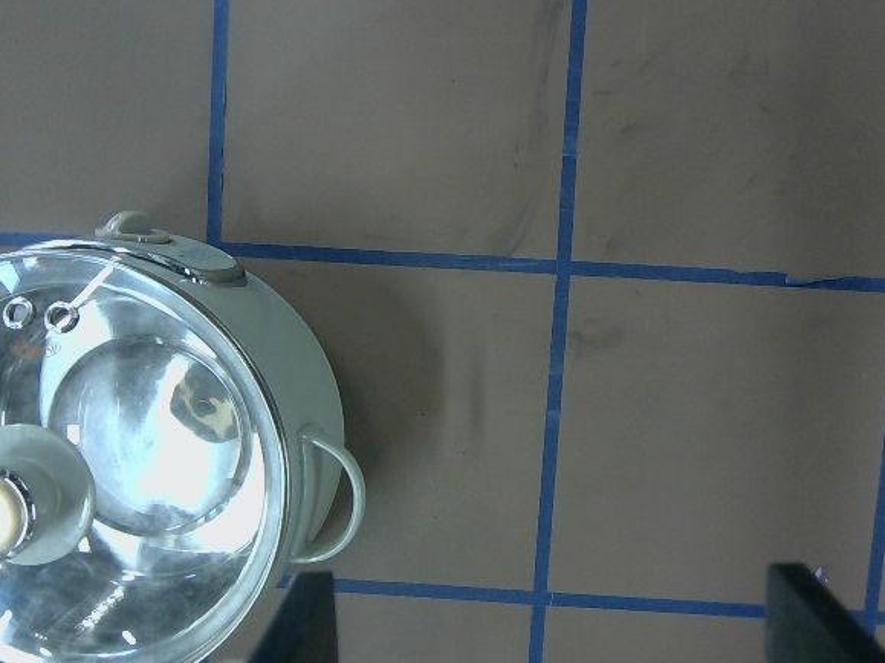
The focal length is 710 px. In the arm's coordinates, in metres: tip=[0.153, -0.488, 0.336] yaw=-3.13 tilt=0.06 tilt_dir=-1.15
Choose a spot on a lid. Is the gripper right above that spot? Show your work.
Lid: at (144, 466)
Spot straight below the gripper: (524, 387)
Error right in the picture ≈ -0.227 m
Error up in the picture ≈ -0.033 m
Picture right, in the arm's axes = (cos(yaw), sin(yaw)) = (cos(-3.13), sin(-3.13)) = (-1.000, -0.012)
Picture up, in the arm's axes = (-sin(yaw), cos(yaw)) = (0.012, -1.000)
Move = error right × picture right + error up × picture up = -0.227 × (-1.000, -0.012) + (-0.033) × (0.012, -1.000) = (0.227, 0.036) m
Target = tip + move = (0.153, -0.488) + (0.227, 0.036) = (0.380, -0.452) m
Distance to move = √(0.227² + 0.036²) = 0.230 m
Lined up (within 0.02 m)? 0.230 ≥ 0.02, so no
